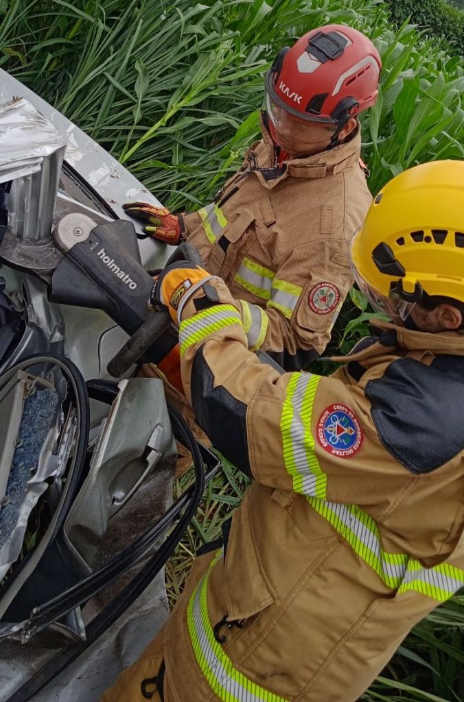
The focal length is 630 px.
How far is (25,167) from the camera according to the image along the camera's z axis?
1.23 m

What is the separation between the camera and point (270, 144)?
6.69ft

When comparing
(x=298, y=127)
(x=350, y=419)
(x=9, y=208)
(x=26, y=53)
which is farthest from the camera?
(x=26, y=53)

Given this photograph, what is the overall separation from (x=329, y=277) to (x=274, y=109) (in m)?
0.52

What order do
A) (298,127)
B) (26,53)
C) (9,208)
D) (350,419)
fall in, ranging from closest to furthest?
1. (350,419)
2. (9,208)
3. (298,127)
4. (26,53)

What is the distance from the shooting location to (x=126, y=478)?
1258 mm

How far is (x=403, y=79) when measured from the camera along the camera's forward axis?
3.07 metres

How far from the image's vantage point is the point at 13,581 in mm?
1149

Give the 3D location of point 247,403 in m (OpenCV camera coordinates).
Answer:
(0.03, 0.09, 1.11)

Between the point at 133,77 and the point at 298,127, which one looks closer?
the point at 298,127

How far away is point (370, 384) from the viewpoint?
3.46 ft

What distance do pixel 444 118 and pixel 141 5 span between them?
1.56m

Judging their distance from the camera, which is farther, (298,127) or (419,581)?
(298,127)

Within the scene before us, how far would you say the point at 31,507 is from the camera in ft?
3.74

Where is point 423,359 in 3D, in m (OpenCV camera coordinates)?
(0.32, 0.01, 1.07)

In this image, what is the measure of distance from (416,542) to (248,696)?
1.55 feet

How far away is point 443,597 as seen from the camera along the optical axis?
45.1 inches

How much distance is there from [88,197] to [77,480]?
0.82 m

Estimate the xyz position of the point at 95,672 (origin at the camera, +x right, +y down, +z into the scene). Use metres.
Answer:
(-0.31, 0.74, 1.45)

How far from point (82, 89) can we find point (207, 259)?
4.34 feet

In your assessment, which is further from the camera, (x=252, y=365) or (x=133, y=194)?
(x=133, y=194)

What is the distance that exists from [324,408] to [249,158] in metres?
1.35

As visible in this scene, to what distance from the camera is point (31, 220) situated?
1.31 m
